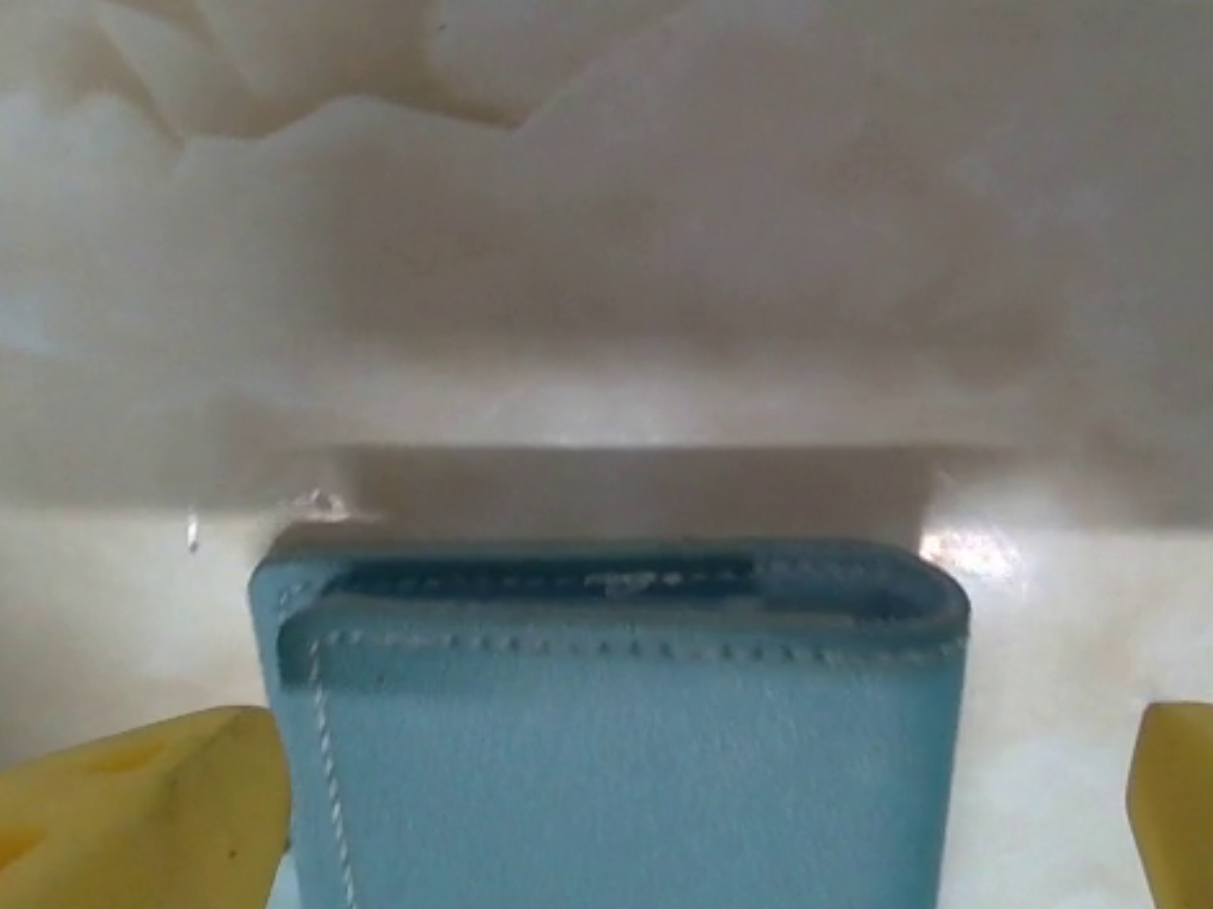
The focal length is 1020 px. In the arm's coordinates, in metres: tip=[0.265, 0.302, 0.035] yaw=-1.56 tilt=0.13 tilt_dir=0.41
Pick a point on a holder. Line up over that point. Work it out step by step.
Holder: at (627, 771)
Where the gripper would land: (714, 691)
Error right in the image: about -0.009 m
Error up in the image: about -0.010 m
Image right, in the arm's axes = (cos(yaw), sin(yaw)) = (cos(-1.56), sin(-1.56)) = (0.011, -1.000)
Image up, in the arm's axes = (-sin(yaw), cos(yaw)) = (1.000, 0.011)
Move = error right * image right + error up * image up = -0.009 * (0.011, -1.000) + (-0.010) * (1.000, 0.011) = (-0.010, 0.009) m
Goal = tip + move = (0.265, 0.302) + (-0.010, 0.009) = (0.255, 0.311) m
Length of the move = sqrt((-0.010)^2 + 0.009^2) = 0.013 m
Lined up to begin with (within 0.02 m)? 0.013 < 0.02, so yes
